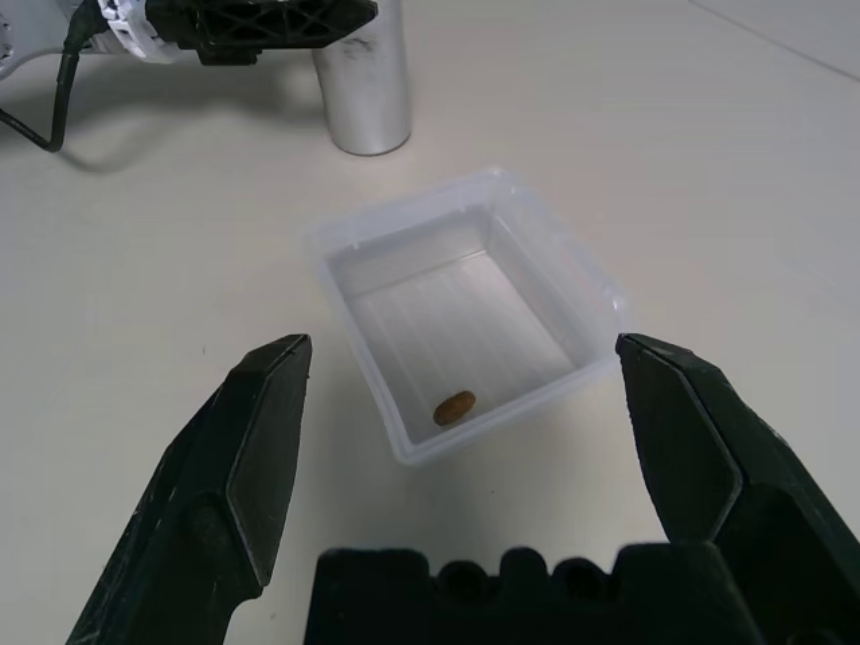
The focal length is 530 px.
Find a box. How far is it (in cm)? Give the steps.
Pixel: (462, 311)
Opposite edges: (355, 352), (587, 254)
Apparent size = √((587 − 355)² + (352 − 254)²) = 252 px
Actual size ≈ 12.1 cm
Depth = focal length × actual size / apparent size = 530 × 12.1 / 252 = 25.4 cm
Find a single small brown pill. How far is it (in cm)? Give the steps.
Pixel: (454, 405)
Opposite edges: (437, 422), (472, 393)
Apparent size = √((472 − 437)² + (422 − 393)²) = 45 px
Actual size ≈ 1.9 cm
Depth = focal length × actual size / apparent size = 530 × 1.9 / 45 = 22.4 cm
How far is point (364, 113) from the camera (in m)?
0.325
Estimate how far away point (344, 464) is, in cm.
21.6
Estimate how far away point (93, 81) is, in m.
0.432
